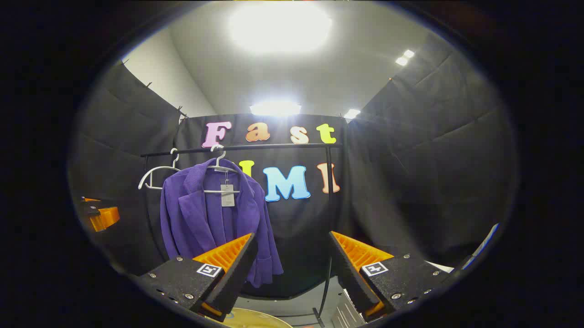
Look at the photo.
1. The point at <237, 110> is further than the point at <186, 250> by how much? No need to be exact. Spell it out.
Two hundred sixty-four centimetres
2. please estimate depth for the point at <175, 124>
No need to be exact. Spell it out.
One hundred fourteen centimetres
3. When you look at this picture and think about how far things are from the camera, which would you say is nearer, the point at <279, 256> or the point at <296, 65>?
The point at <279, 256>
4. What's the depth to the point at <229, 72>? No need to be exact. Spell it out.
One hundred sixty-eight centimetres
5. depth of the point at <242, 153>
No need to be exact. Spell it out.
One hundred twenty-seven centimetres
